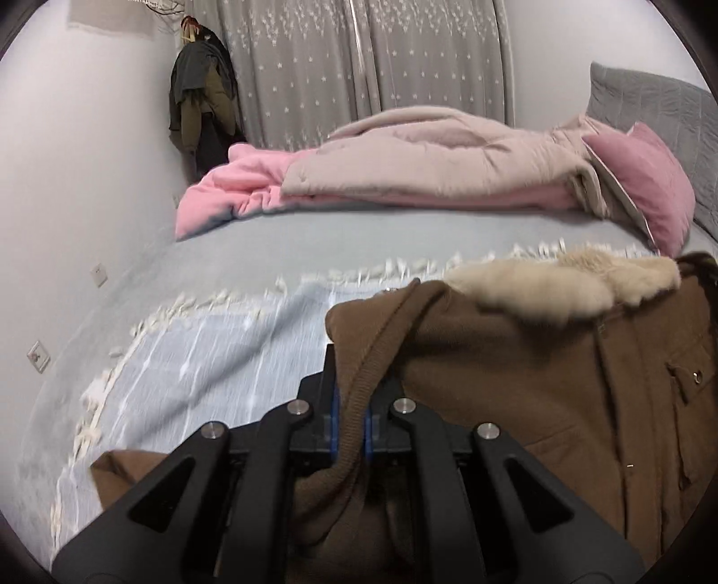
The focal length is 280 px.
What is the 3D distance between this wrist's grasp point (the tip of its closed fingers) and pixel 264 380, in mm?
161

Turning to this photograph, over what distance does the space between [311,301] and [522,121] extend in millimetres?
2241

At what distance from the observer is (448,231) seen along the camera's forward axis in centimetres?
46.5

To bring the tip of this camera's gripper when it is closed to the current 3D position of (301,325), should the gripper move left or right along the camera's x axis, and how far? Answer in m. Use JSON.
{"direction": "left", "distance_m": 0.056}

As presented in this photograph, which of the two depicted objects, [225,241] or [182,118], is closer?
[225,241]

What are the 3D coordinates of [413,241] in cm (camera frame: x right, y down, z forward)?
(10.4, -7.7, 44.4)

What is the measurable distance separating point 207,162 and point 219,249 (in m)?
1.215

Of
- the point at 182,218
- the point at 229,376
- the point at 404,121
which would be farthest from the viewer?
the point at 404,121

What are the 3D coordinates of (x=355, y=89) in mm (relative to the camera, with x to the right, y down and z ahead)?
(36, -1263, 1429)

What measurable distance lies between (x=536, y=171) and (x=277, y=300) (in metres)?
0.530

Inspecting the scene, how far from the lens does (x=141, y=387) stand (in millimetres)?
234

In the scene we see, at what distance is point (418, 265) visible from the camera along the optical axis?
0.382 metres

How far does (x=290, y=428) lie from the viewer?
2.74 inches

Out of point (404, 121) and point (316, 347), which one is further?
point (404, 121)

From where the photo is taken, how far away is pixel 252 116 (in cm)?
146.6

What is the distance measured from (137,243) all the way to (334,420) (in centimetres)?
138.8

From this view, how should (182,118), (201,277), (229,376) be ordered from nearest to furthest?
1. (229,376)
2. (201,277)
3. (182,118)

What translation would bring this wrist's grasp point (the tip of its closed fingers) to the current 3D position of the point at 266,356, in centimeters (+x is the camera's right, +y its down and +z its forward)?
(-8.9, 3.7, 15.0)

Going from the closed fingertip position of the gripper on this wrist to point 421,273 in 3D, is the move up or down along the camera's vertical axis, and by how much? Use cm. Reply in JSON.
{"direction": "up", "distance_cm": 5.5}

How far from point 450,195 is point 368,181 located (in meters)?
0.164

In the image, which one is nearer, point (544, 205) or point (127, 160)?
point (544, 205)

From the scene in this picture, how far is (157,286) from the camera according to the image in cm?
43.1

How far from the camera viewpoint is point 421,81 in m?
1.429

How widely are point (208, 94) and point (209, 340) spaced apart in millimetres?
1605

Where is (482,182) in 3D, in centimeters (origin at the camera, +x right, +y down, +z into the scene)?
(25.9, -20.7, 46.9)

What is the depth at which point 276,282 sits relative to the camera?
0.387m

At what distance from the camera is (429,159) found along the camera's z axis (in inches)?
20.73
